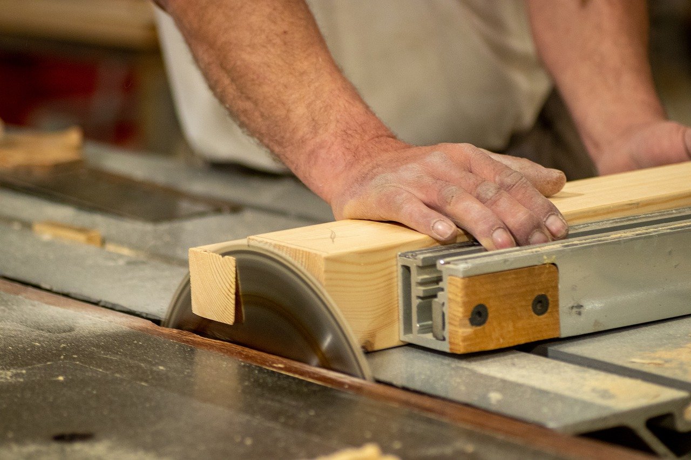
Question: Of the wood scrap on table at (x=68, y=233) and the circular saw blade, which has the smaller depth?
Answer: The circular saw blade.

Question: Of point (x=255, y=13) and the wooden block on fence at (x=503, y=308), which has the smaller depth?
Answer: The wooden block on fence at (x=503, y=308).

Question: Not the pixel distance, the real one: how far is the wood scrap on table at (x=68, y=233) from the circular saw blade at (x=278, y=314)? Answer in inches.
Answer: Roughly 15.9 in.

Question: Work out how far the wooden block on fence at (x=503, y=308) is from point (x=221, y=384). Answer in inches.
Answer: Roughly 7.3 in.

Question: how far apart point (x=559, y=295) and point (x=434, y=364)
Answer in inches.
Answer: Roughly 3.7 in.

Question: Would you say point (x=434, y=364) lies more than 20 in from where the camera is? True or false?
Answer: True.

